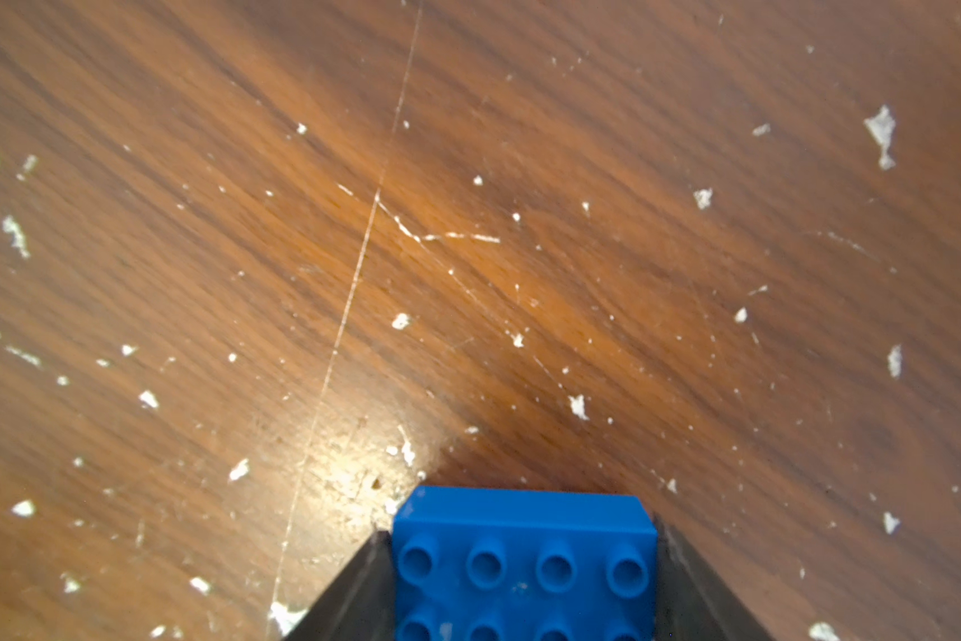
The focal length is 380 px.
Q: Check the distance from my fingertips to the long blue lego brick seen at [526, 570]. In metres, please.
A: It measures 0.008 m.
